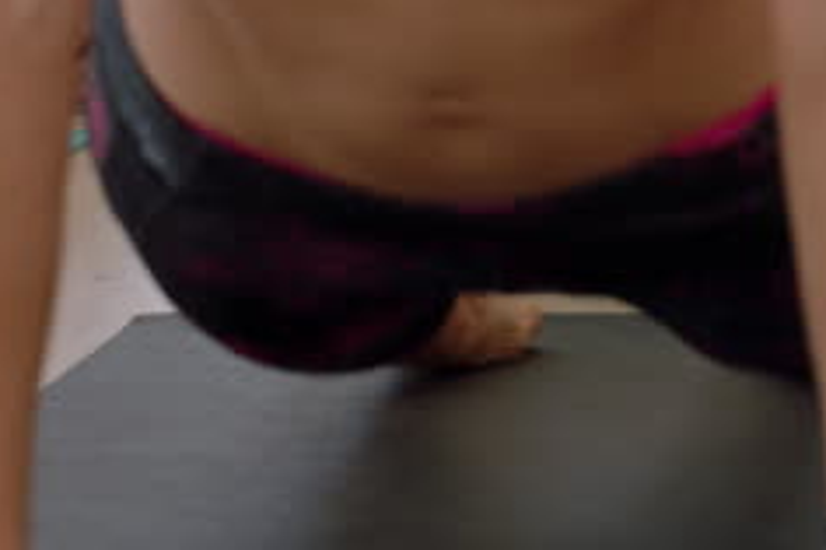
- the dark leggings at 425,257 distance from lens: 1.449 m.
